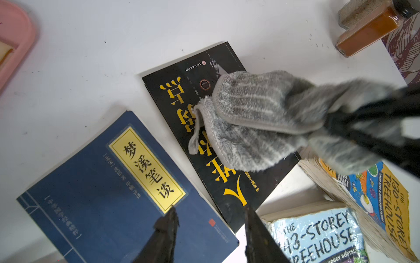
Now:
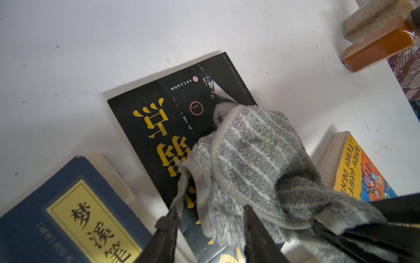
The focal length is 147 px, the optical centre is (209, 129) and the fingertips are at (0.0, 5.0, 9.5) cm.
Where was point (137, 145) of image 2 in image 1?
[163, 109]
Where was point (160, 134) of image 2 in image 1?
[178, 102]
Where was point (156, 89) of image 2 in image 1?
[175, 70]
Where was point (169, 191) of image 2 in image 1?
[186, 141]
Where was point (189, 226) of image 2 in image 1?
[201, 167]
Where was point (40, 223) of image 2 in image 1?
[105, 154]
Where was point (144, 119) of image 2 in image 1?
[167, 91]
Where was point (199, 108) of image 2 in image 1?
[207, 84]
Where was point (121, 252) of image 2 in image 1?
[156, 175]
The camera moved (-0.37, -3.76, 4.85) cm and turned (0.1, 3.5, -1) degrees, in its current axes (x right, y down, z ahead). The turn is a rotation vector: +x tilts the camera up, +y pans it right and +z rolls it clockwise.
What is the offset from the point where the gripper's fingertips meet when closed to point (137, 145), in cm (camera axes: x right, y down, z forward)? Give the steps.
Match in image 1: (163, 109)
Lens distortion: small
With the camera's turn undone = (163, 109) rotated by (-0.1, -3.5, 1) degrees = (153, 108)
Parallax in y = 108 - 145 = -37 px
Pixels from centre = 108 - 129 = -21 px
Depth = (focal length * move down - pixels from centre * move ahead) / parallax = (147 * (-3.76) - (-21) * 4.85) / (-37) = (-552.72 - (-101.85)) / (-37) = -450.87 / (-37) = 12.2 cm
Right of the camera = (x - centre x) * depth / focal length = (137 - 209) * 12.2 / 147 = -6.0 cm
Down from the camera = (y - centre y) * depth / focal length = (145 - 129) * 12.2 / 147 = 1.3 cm
From the fingertips = (right, down, depth) - fingertips = (-6.0, 1.3, 12.2) - (0.0, 5.0, 9.5) = (-6.0, -3.7, 2.7) cm
Between the fingers? no
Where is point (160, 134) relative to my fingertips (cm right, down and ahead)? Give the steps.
Match in image 1: (178, 102)
Lens distortion: small, but non-square pixels can throw off triangulation
Depth by eye ~ 14.1 cm
Right of the camera = (x - centre x) * depth / focal length = (160 - 209) * 14.1 / 147 = -4.7 cm
Down from the camera = (y - centre y) * depth / focal length = (134 - 129) * 14.1 / 147 = 0.5 cm
From the fingertips = (right, down, depth) - fingertips = (-4.7, 0.5, 14.1) - (0.0, 5.0, 9.5) = (-4.7, -4.5, 4.6) cm
Between the fingers? no
